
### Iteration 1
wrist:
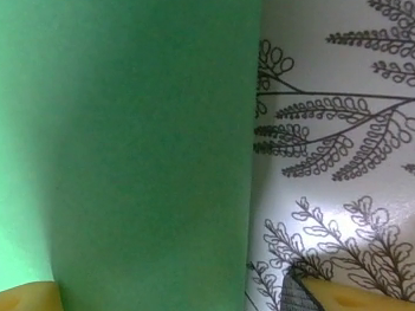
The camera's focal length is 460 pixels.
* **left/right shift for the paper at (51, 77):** 2.2 centimeters left

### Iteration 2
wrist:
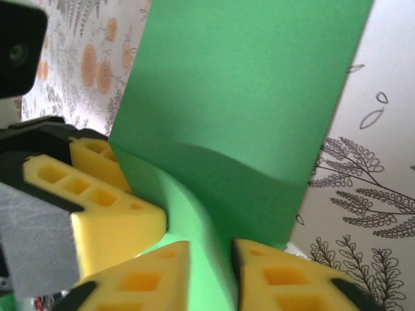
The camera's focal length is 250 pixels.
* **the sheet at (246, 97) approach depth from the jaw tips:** 4.1 centimeters

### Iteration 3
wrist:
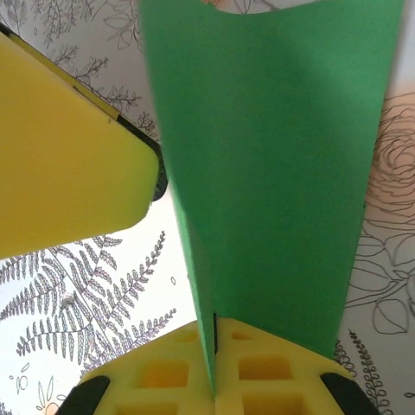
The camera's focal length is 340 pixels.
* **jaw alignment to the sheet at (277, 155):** 2.0 centimeters right / 4.1 centimeters up
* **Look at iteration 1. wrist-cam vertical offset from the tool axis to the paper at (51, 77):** 4.6 centimeters up
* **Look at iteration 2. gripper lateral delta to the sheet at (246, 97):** 1.5 centimeters right
